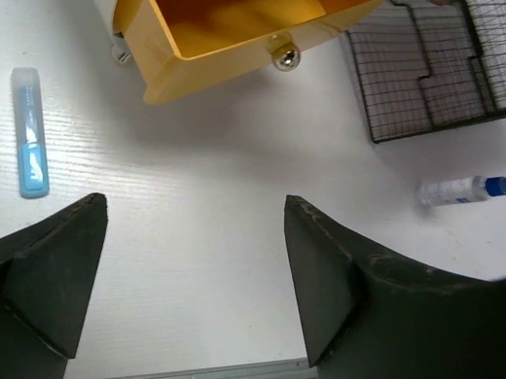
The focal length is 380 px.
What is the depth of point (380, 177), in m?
0.504
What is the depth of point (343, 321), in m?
0.083
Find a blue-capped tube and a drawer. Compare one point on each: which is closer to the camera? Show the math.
Blue-capped tube: at (468, 189), depth ≈ 45.7 cm
Drawer: at (239, 18), depth ≈ 33.9 cm
Comparison: 33.9 < 45.7
Closer to the camera: drawer
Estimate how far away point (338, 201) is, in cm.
47.0
